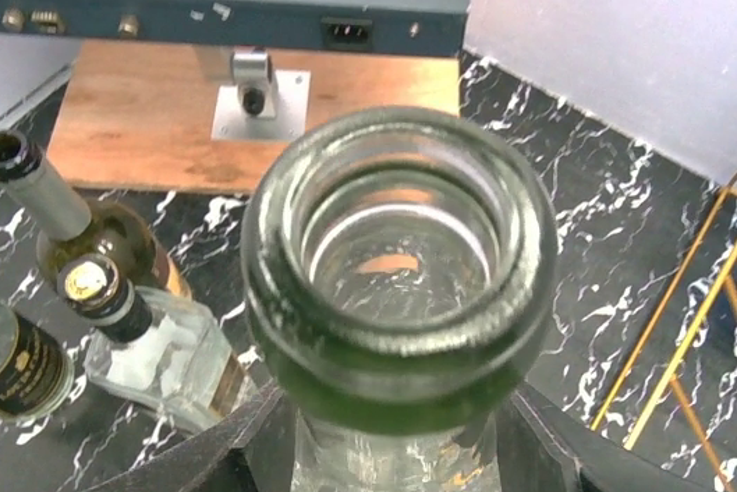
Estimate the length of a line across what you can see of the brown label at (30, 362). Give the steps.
True size: about 7.1 cm
Opposite edges: (0, 413), (48, 334)
Size in pixels = sqrt((48 - 0)^2 + (413 - 334)^2) = 92 px
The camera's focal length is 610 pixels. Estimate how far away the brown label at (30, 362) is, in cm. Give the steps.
Depth = focal length * true size / size in pixels = 610 * 7.1 / 92 = 47.1 cm
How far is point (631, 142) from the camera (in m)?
0.686
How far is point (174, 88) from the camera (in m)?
0.672
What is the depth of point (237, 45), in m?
0.370
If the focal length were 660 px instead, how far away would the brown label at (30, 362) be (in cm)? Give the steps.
Depth = focal length * true size / size in pixels = 660 * 7.1 / 92 = 50.9 cm
